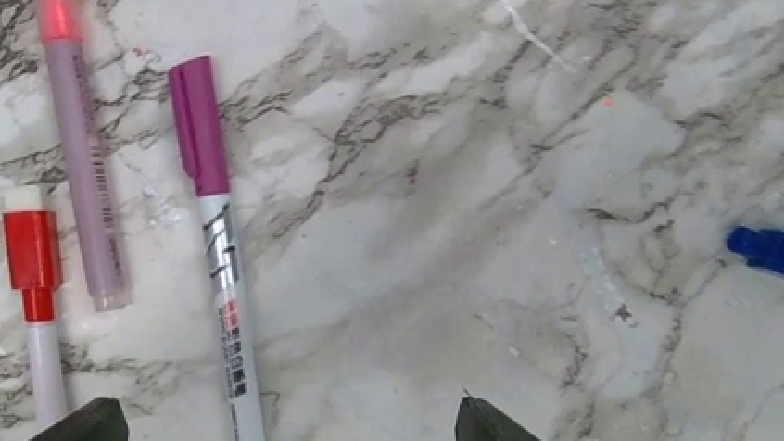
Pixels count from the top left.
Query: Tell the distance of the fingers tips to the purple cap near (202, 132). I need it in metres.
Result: 0.104m
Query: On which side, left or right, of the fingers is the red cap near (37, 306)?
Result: Left
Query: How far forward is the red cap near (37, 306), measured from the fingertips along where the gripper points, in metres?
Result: 0.065m
